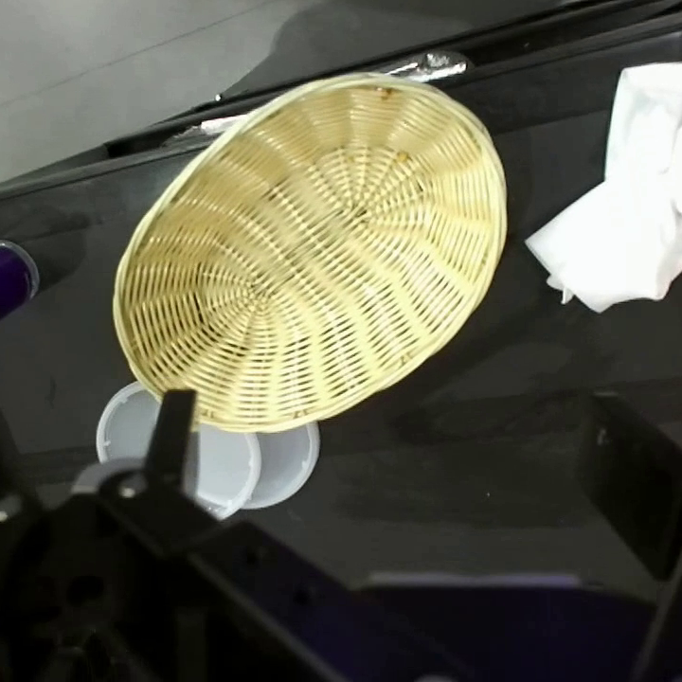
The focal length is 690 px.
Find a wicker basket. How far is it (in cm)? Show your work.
Position in the image: (311, 261)
Opposite edges: (148, 387), (480, 123)
Apparent size = √((480 - 148)² + (387 - 123)²) = 424 px
Real size ≈ 23.9 cm
Distance from the camera = focal length × real size / apparent size = 690 × 23.9 / 424 = 38.9 cm
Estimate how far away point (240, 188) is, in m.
0.400
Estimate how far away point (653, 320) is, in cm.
39.7
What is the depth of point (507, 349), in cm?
42.2
